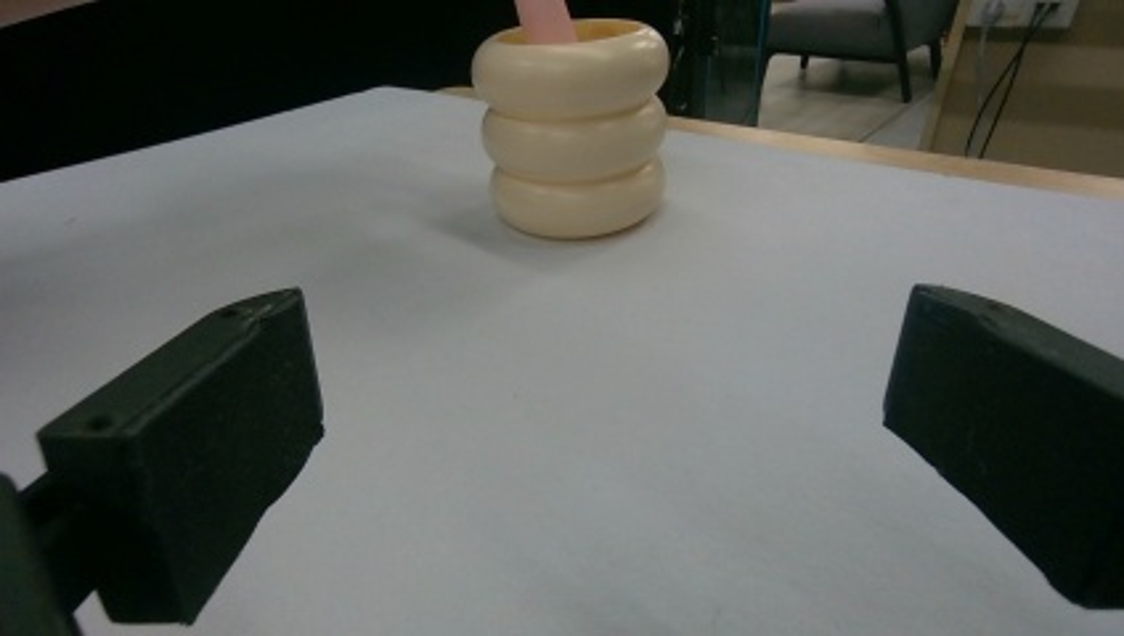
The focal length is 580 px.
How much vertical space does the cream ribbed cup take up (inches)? 3.8 inches
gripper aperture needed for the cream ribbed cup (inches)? 3.7 inches
